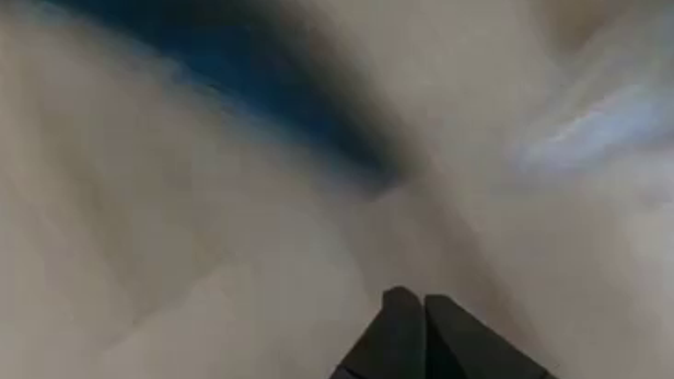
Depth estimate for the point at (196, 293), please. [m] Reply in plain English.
Along the camera's viewing axis, the point at (196, 293) is 0.139 m out.
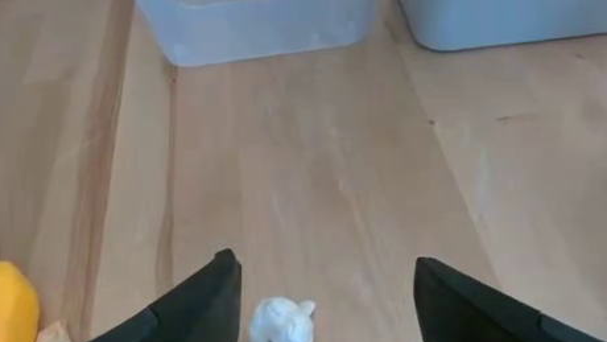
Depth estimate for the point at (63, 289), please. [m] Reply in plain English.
Along the camera's viewing axis, the point at (63, 289) is 0.255 m out.
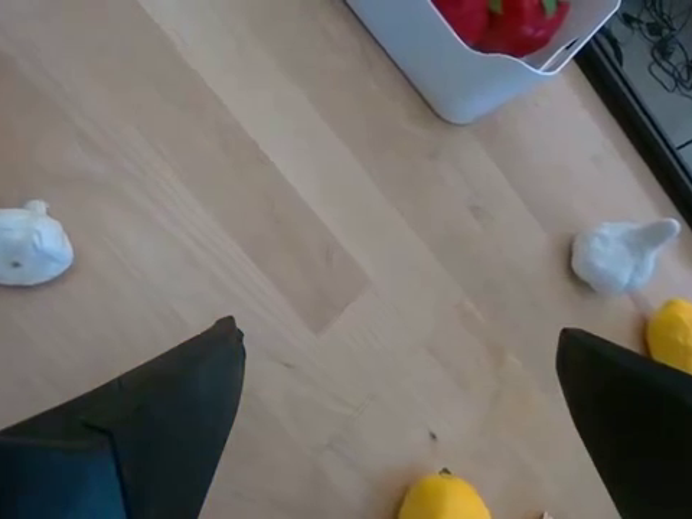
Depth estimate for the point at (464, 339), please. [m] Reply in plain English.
Along the camera's viewing axis, the point at (464, 339) is 0.300 m out.
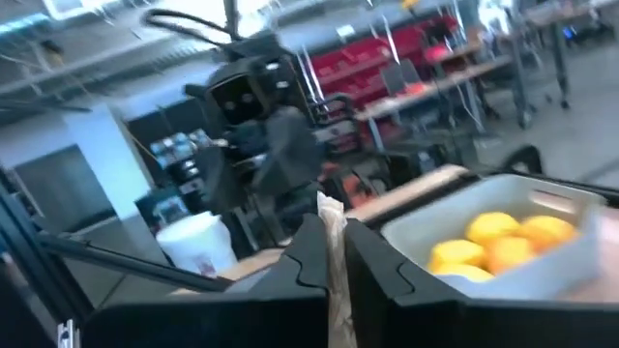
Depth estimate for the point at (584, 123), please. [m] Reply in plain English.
Along the camera's viewing axis, the point at (584, 123) is 2.868 m out.
